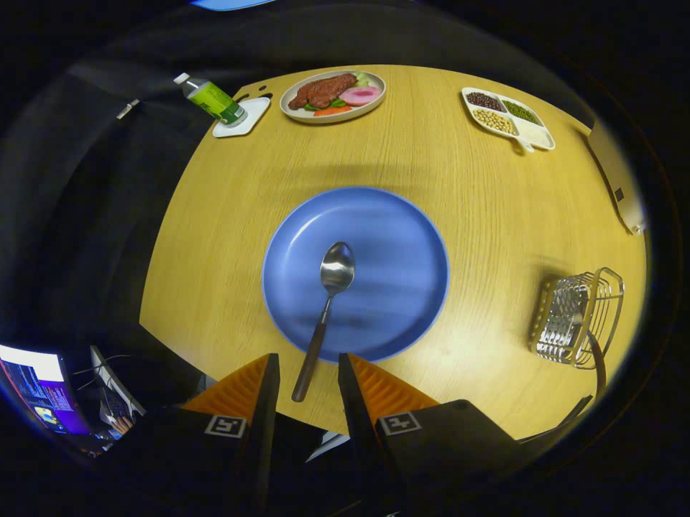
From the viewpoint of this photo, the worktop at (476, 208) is 24.6cm away.
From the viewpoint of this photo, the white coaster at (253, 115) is 40.7cm away.
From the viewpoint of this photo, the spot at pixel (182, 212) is 38.9cm away.
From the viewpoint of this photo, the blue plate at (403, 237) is 25.3cm away.
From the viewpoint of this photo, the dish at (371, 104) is 30.2cm away.
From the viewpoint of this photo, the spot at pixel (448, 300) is 23.2cm away.
